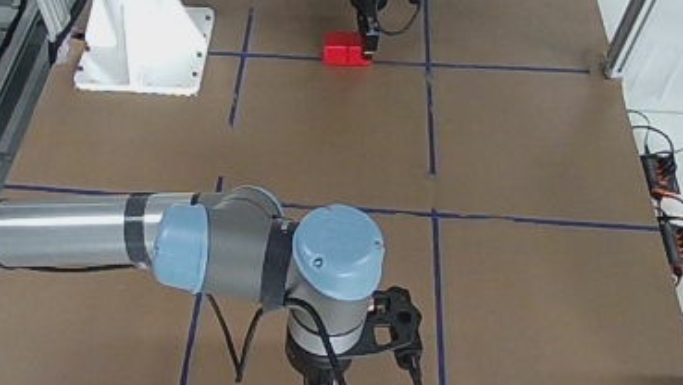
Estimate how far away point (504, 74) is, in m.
1.452
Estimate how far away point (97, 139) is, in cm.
134.4
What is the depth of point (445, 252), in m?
1.191
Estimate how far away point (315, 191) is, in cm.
126.8
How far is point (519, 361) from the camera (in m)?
1.076
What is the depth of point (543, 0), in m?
1.592
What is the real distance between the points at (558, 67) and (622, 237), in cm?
44.0
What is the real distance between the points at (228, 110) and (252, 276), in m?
0.871
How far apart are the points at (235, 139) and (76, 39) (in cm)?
43.6
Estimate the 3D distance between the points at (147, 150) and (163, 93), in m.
0.152
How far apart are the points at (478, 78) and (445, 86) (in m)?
0.076
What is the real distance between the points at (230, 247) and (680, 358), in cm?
84.9
